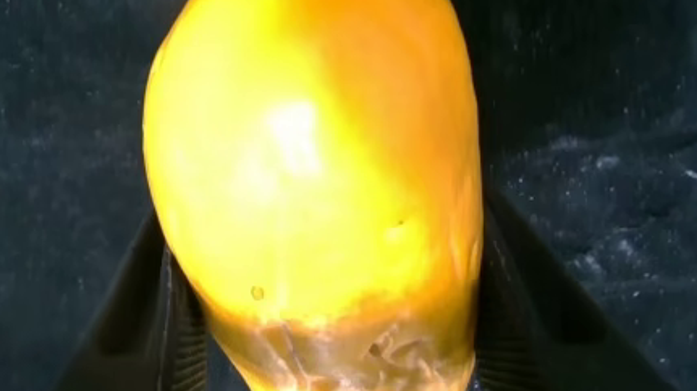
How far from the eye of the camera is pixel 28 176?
0.112 meters

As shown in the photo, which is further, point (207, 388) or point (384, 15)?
point (207, 388)

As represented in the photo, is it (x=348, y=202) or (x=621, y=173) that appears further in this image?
(x=621, y=173)

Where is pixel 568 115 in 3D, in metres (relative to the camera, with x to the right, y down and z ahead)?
(0.049, -0.018, 0.124)

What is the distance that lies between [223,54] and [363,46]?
0.018 meters

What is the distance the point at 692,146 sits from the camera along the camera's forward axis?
134mm

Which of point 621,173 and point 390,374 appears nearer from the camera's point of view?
point 390,374

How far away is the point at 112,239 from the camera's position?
0.410 ft

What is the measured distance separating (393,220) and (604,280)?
0.362ft

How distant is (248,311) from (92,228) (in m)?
0.065

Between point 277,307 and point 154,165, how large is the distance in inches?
1.10

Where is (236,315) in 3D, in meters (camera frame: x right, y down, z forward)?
(-0.018, 0.019, 0.080)

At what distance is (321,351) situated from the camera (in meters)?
0.083

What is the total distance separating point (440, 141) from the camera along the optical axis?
7.3 cm

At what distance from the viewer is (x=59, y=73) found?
0.100 meters

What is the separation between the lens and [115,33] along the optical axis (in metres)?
0.097

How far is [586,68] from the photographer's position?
0.118m

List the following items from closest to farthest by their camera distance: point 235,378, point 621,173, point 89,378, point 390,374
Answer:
point 89,378, point 390,374, point 621,173, point 235,378

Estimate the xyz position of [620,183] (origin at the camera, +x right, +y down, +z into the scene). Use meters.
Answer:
(0.066, -0.003, 0.138)

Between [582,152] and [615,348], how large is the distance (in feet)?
0.215

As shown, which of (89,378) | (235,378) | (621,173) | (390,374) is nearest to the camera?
(89,378)

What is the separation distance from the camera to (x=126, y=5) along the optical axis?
3.73 inches

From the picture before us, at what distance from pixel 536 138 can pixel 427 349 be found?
2.45 inches
